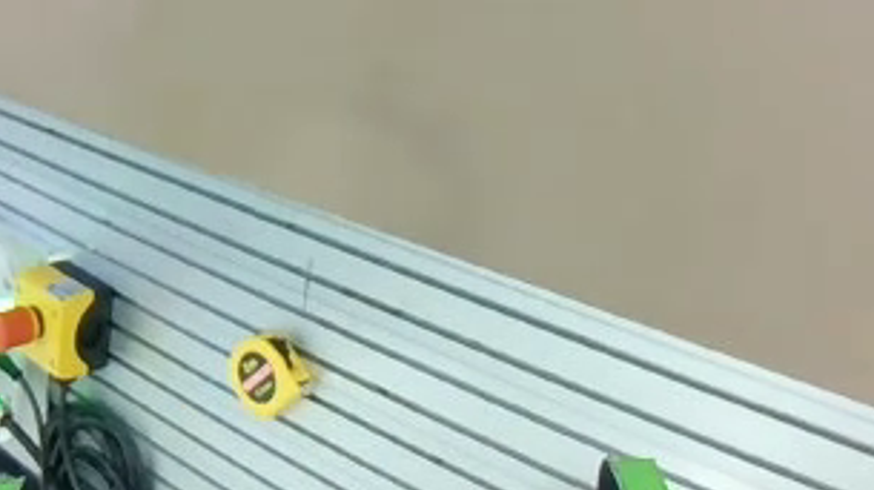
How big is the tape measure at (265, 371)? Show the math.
Physical size: about 5.7 cm
Endpoints: (245, 341), (288, 405)
Apparent size = sqrt((288 - 245)^2 + (405 - 341)^2) = 77 px
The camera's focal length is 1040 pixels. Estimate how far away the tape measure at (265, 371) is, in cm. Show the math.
Distance from the camera = focal length * physical size / apparent size = 1040 * 5.7 / 77 = 77.0 cm
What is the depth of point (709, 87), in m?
0.386
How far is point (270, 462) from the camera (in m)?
0.791
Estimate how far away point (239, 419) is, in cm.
80.8
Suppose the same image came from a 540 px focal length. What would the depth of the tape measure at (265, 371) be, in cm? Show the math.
Distance from the camera = focal length * physical size / apparent size = 540 * 5.7 / 77 = 40.0 cm
